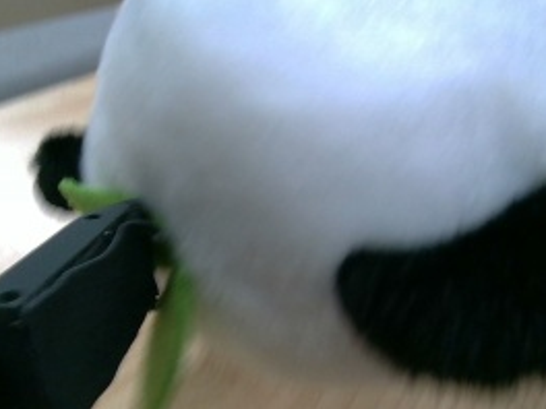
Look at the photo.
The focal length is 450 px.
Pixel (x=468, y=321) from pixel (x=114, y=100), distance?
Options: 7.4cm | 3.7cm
7.4cm
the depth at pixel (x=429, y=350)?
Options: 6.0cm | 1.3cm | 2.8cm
6.0cm
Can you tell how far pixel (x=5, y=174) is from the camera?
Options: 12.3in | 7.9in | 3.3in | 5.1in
12.3in
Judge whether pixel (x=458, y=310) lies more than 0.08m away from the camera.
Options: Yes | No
No
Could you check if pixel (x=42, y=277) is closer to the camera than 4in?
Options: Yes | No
Yes
